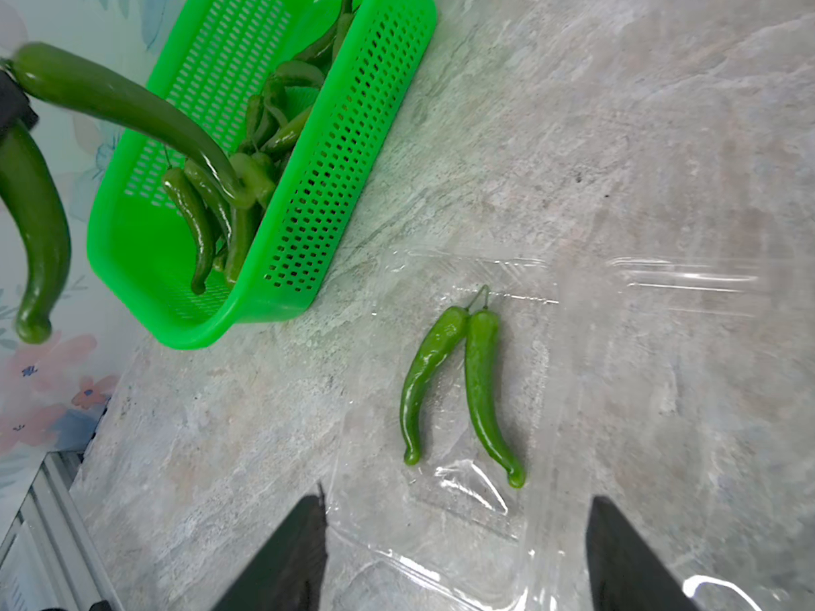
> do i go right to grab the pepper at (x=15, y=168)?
nope
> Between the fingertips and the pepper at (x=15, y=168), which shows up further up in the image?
The pepper at (x=15, y=168) is further up in the image.
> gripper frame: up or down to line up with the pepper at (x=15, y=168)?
Go up.
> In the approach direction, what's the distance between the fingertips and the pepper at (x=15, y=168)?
Something like 11.2 centimeters.
